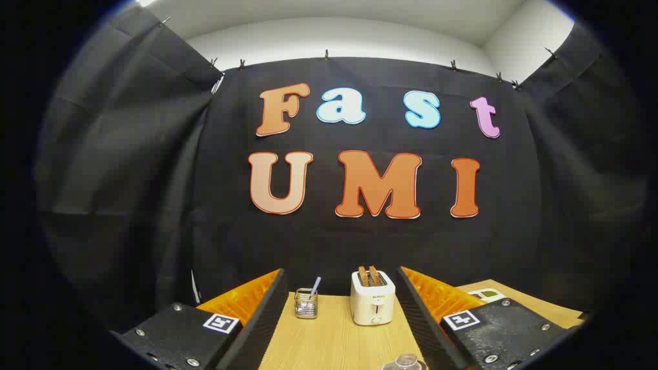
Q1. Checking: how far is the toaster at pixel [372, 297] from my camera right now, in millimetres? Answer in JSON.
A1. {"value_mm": 495}

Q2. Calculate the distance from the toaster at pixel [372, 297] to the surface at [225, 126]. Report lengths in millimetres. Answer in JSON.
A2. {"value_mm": 1028}

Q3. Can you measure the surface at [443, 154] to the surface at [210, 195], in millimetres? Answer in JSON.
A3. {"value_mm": 1079}

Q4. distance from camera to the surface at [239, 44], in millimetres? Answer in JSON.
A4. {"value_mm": 1159}

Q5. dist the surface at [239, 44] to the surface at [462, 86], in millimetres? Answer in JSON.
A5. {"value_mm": 1596}

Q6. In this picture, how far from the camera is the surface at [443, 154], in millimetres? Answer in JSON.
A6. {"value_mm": 849}

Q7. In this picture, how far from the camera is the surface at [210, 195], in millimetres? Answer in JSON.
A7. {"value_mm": 866}

